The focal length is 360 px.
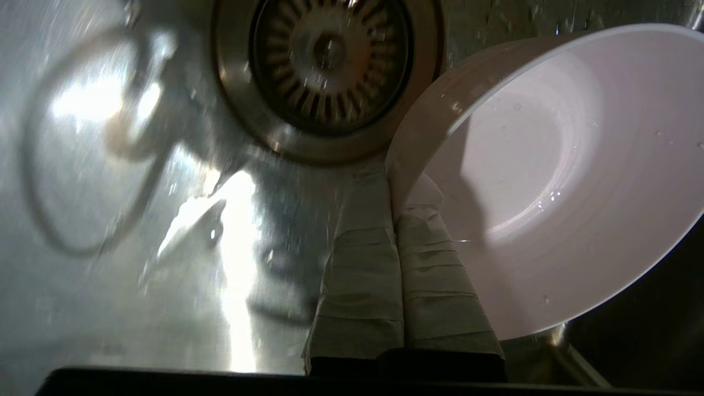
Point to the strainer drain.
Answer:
(330, 71)

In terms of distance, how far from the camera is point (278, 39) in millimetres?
195

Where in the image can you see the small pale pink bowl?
[550, 181]

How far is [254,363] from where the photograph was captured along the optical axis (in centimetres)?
27.3
